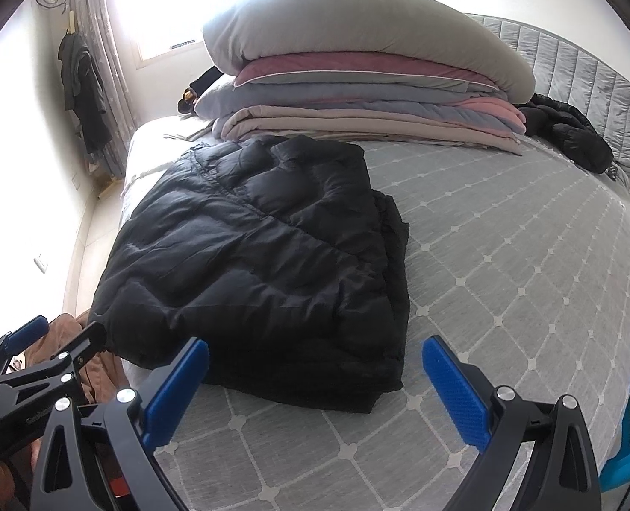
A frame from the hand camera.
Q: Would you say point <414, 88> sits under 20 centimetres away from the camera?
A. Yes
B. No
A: B
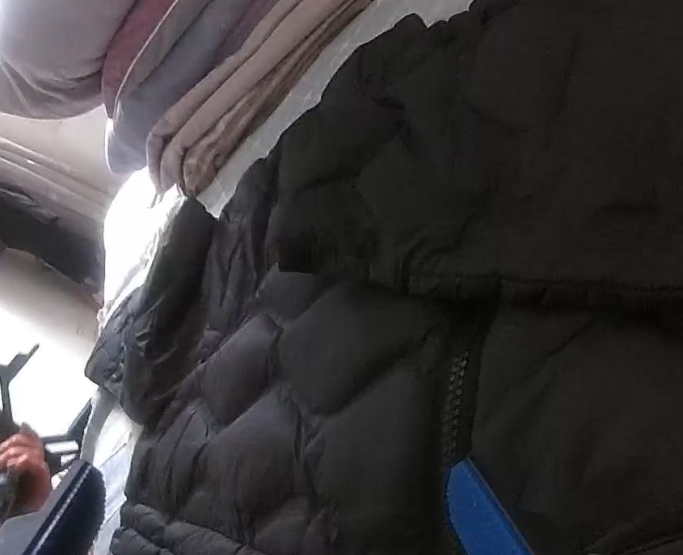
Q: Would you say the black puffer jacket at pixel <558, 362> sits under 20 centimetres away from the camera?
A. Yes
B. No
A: A
